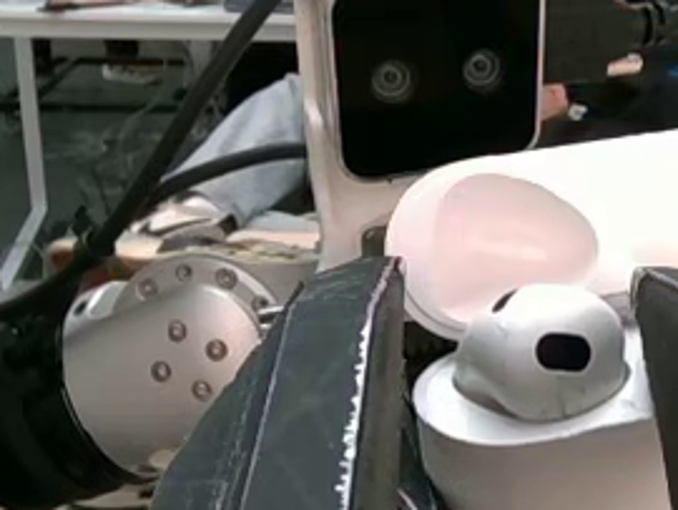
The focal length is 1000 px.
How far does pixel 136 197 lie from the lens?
0.253 meters

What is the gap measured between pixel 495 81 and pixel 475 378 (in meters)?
0.090

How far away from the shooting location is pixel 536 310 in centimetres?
11.0

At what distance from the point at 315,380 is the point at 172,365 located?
202 mm

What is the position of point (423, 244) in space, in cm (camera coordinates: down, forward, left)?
(-0.2, 15.4, -1.3)

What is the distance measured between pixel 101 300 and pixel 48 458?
50 mm

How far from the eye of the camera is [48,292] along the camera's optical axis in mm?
280

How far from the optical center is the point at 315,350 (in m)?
0.072

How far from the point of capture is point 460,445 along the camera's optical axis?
0.108m

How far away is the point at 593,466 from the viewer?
0.336ft

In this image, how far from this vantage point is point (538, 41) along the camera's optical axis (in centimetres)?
18.7

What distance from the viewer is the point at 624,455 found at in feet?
0.332

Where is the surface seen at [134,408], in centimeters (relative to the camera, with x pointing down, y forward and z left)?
(4.1, 27.4, 5.4)

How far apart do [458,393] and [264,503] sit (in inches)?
2.35

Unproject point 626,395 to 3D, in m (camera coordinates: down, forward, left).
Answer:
(0.015, 0.102, -0.031)

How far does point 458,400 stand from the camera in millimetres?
115
